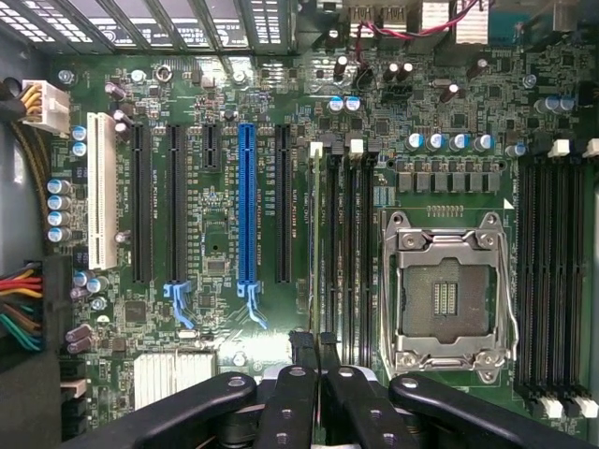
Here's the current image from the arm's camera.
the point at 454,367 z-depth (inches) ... 8.5
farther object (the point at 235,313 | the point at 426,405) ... point at 235,313
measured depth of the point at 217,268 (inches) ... 8.5
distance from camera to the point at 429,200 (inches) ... 8.6
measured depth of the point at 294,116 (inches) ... 8.5
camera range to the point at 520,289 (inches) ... 8.6
